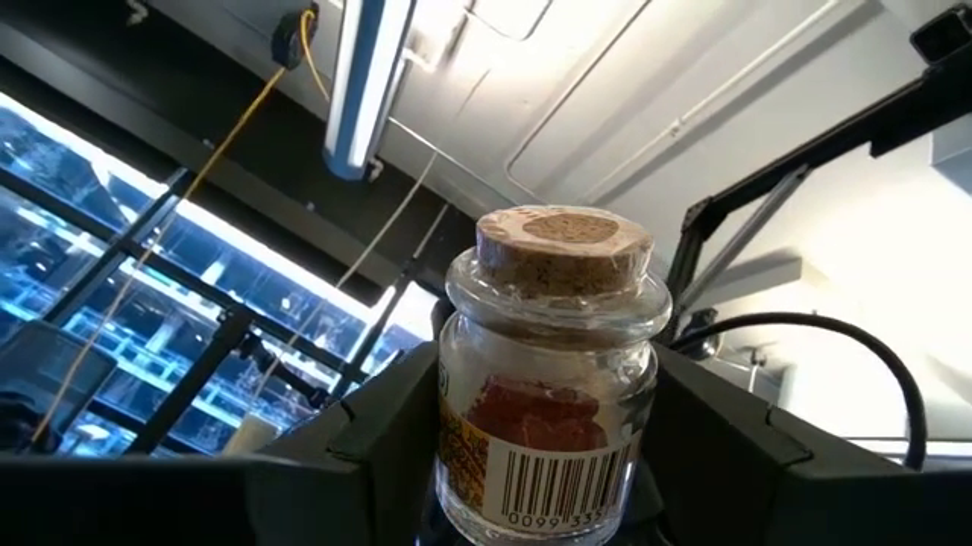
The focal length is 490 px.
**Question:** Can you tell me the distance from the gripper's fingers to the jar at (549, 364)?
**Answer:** about 3.3 centimeters

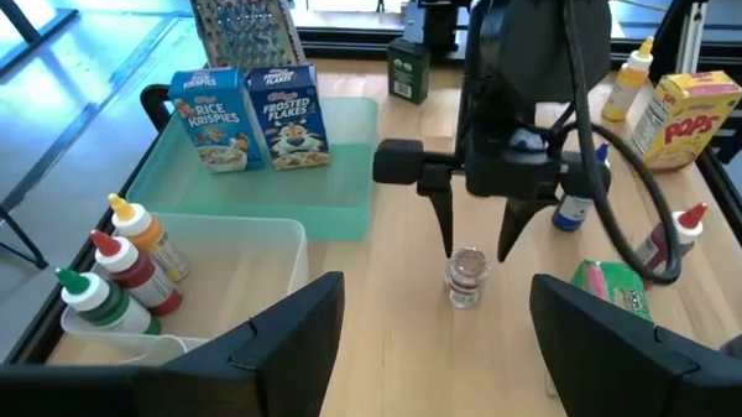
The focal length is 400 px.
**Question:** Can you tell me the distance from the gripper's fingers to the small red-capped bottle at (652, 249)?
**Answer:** about 35.2 centimeters

